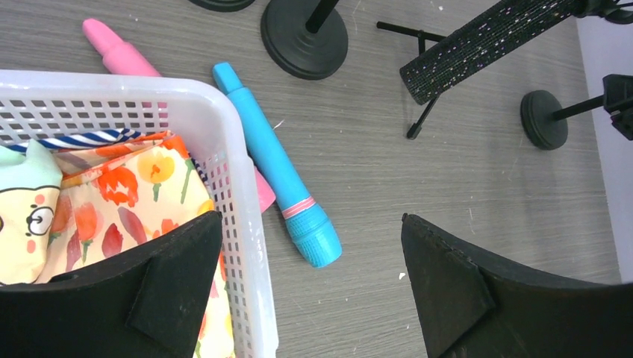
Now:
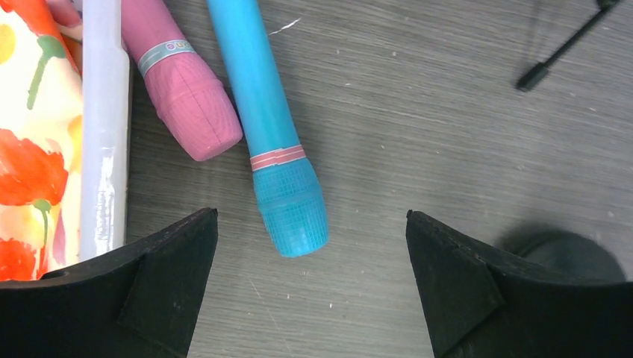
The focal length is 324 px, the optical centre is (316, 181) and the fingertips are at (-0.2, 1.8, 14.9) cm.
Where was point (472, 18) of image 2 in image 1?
[375, 104]
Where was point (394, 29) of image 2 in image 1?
[337, 117]
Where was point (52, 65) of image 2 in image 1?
[192, 175]
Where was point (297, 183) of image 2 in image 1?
[316, 220]
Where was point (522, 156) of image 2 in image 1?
[422, 175]
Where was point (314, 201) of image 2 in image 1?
[328, 229]
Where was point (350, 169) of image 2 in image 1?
[335, 205]
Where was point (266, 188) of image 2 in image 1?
[299, 227]
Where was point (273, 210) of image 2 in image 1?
[306, 240]
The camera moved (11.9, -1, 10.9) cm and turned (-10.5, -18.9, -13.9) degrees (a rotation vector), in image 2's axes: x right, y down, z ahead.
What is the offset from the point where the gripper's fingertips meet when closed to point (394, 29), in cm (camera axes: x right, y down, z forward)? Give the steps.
Match in image 1: (337, 117)
Lens distortion: small
Corrected for the turn = (337, 117) rotated by (10.5, 18.9, 13.9) degrees = (481, 66)
Parallax in x = 481 - 394 = 87 px
Pixels from centre = 481 - 316 = 165 px
Depth = (focal length * move right - pixels from centre * move ahead) / parallax = (324 * 11.9 - 165 * 10.9) / 87 = (3855.6 - 1798.5) / 87 = 2057.1 / 87 = 23.6 cm
Right of the camera = (x - centre x) * depth / focal length = (394 - 316) * 23.6 / 324 = 5.7 cm
Down from the camera = (y - centre y) * depth / focal length = (29 - 181) * 23.6 / 324 = -11.1 cm
Offset = (right, down, depth) - fingertips = (5.7, -11.1, 23.6) - (-0.2, 1.8, 14.9) = (5.9, -12.9, 8.7) cm
Would closing now pinch that exact spot? no
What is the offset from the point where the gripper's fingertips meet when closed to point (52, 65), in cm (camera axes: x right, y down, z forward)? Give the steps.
Match in image 1: (192, 175)
Lens distortion: small
Corrected for the turn = (192, 175) rotated by (10.5, 18.9, 13.9) degrees = (314, 101)
Parallax in x = 314 - 52 = 262 px
Pixels from centre = 314 - 316 = -2 px
Depth = (focal length * move right - pixels from centre * move ahead) / parallax = (324 * 11.9 - (-2) * 10.9) / 262 = (3855.6 - (-21.8)) / 262 = 3877.4 / 262 = 14.8 cm
Right of the camera ≈ -12.2 cm
Down from the camera ≈ -5.4 cm
Offset = (right, down, depth) - fingertips = (-12.2, -5.4, 14.8) - (-0.2, 1.8, 14.9) = (-12.0, -7.2, -0.1) cm
Would closing now pinch that exact spot? no
